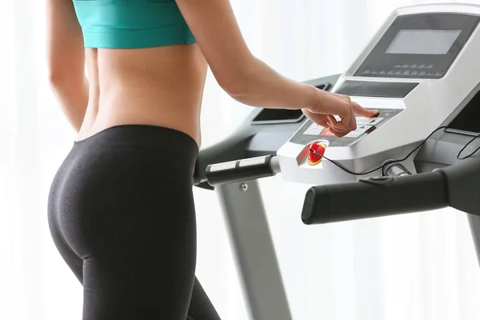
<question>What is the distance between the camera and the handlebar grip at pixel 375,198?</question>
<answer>2.25 m</answer>
